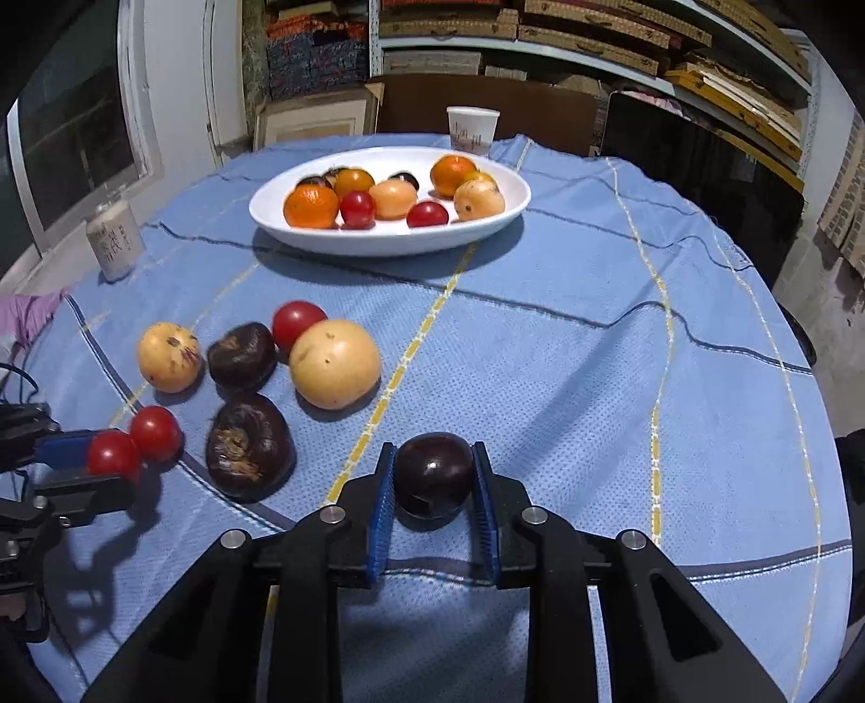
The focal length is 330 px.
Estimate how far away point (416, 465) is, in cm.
10.3
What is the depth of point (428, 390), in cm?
16.1
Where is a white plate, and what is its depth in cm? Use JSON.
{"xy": [388, 238], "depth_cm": 19.0}
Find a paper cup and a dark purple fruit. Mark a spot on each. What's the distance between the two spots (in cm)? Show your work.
Paper cup: pixel (473, 125), depth ~ 35.2 cm
Dark purple fruit: pixel (433, 467), depth ~ 10.2 cm
Gap across the image ~ 35.5 cm
Depth gap = 35.2 - 10.2 = 25.0 cm
Straight-line distance = sqrt(gap across the image**2 + depth gap**2) = sqrt(35.5**2 + 25.0**2) = 43.4 cm
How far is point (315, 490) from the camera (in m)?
0.13
